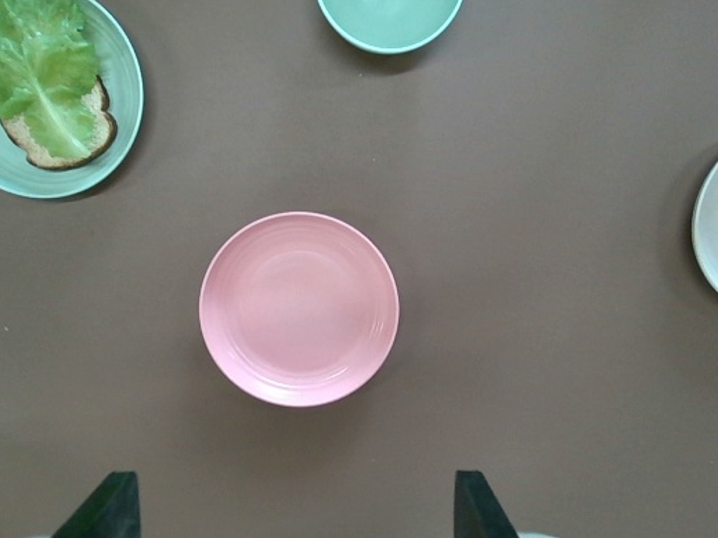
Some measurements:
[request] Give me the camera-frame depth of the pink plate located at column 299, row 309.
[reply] 0.552 meters
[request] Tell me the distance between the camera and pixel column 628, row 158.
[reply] 0.557 meters
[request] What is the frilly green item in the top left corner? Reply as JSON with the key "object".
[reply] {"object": "lettuce leaf"}
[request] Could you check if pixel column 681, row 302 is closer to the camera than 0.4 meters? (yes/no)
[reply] no
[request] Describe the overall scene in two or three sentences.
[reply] The camera looks down at a plain brownish-grey surface with several dishes spread across it. One dish sits near the middle, while others are cut off by the edges, including one at the top left holding bread with a green leaf on it. The dark tips of a gripper show at the bottom of the view.
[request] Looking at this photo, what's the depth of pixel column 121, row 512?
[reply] 0.134 meters
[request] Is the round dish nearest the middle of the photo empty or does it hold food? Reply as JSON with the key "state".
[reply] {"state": "empty"}
